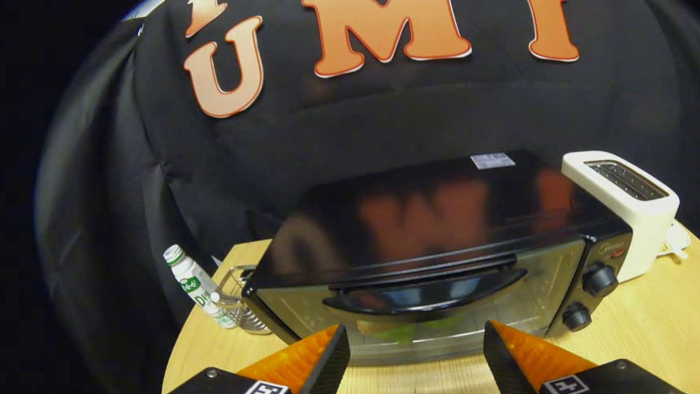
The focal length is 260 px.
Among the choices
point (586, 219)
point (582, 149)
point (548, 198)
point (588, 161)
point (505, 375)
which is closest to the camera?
point (505, 375)

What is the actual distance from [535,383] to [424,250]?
0.13 m

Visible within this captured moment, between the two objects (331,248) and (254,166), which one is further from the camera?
(254,166)

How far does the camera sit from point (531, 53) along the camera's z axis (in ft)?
1.37

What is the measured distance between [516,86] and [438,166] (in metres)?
0.40

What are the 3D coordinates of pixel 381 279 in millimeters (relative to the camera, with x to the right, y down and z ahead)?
(19, 61, 161)

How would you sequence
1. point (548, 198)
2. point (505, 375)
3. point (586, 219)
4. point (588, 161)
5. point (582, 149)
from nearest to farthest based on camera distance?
point (505, 375) < point (586, 219) < point (548, 198) < point (588, 161) < point (582, 149)

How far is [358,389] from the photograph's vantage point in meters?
0.23

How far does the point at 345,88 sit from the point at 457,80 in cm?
25.2

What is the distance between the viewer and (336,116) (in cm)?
59.9

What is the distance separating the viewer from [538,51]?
1.339 ft

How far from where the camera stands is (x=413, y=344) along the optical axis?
21.5cm

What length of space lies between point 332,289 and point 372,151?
49.9 centimetres

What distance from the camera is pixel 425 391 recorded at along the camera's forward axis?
20.5 centimetres

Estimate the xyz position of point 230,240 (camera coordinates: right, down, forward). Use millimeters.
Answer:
(-449, 168, 892)

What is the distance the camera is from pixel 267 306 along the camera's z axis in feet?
0.63

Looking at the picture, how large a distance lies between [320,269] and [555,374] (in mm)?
166

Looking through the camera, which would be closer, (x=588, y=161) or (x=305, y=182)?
(x=588, y=161)

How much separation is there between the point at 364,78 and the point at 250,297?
54.0cm

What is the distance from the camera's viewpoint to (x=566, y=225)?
0.14m

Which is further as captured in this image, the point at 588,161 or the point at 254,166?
the point at 254,166

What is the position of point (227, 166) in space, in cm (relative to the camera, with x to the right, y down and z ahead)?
(-38.0, -11.1, 74.3)

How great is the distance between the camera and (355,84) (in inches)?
21.75
